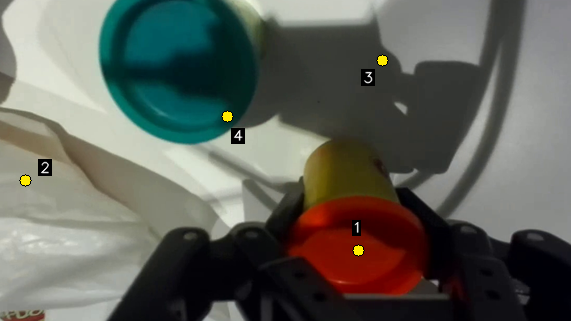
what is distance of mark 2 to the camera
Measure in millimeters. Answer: About 150 mm
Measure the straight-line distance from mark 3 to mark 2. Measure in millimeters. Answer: About 152 mm
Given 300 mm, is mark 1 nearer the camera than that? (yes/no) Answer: Yes
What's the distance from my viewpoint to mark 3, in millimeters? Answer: About 161 mm
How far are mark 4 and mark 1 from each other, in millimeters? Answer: About 65 mm
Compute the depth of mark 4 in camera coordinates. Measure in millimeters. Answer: About 128 mm
